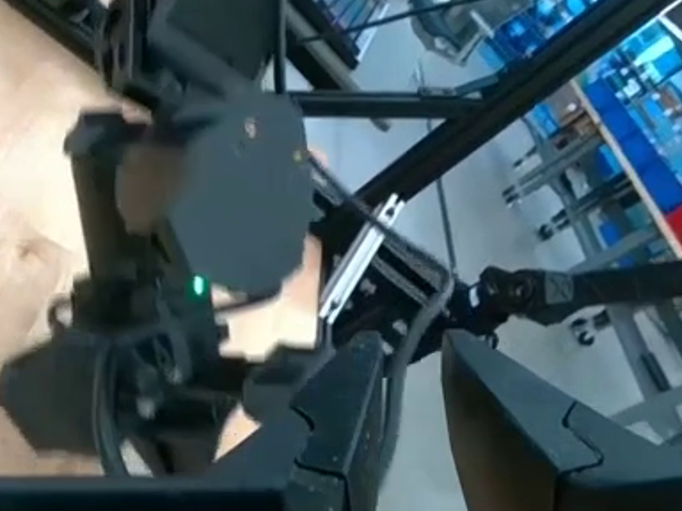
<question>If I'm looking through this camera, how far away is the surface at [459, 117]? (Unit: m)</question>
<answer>~0.560 meters</answer>
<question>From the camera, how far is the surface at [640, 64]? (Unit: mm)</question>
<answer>~4498 millimeters</answer>
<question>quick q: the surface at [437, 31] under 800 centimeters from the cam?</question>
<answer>yes</answer>
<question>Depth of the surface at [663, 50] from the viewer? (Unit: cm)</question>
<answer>~441.3 centimeters</answer>
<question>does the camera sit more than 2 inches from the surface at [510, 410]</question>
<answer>yes</answer>
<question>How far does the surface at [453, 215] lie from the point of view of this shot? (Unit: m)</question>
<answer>~3.605 meters</answer>
